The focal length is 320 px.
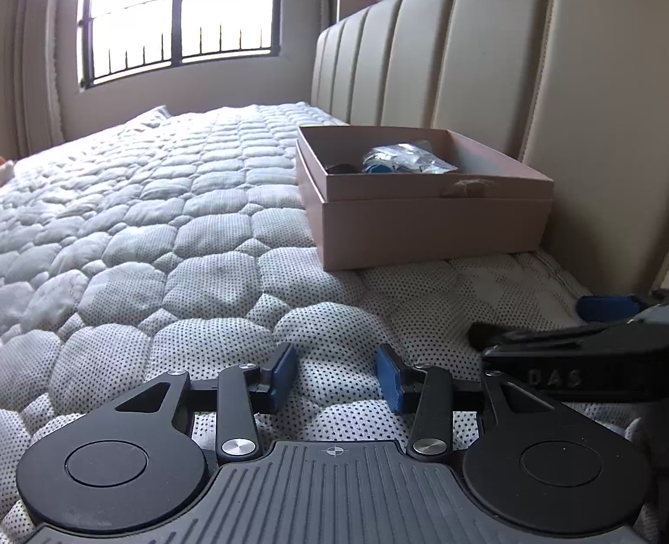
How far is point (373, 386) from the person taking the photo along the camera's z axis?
142 millimetres

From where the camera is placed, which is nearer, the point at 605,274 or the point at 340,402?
the point at 340,402

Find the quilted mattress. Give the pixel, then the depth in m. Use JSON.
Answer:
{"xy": [160, 231], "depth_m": 0.260}

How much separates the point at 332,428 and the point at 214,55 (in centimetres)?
224.6

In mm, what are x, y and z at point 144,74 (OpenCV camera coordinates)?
(-1223, -1278, 1528)

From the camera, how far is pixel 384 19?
51.3 cm

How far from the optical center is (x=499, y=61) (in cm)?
27.1

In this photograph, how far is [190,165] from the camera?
0.439m

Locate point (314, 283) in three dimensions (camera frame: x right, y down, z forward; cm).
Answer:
(-1.3, 0.7, 20.7)

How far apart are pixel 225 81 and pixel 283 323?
2101 mm

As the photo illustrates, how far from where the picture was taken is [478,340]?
0.545ft

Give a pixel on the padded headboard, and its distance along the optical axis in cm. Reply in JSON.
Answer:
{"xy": [485, 66], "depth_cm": 29.5}

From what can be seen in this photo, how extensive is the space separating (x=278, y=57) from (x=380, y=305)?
6.937 ft

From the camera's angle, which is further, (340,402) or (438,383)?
(340,402)

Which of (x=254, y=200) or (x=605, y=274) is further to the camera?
(x=254, y=200)

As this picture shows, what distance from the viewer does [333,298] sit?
7.79 inches

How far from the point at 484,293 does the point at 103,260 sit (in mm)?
304

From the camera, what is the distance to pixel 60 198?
356 mm

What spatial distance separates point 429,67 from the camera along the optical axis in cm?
40.2
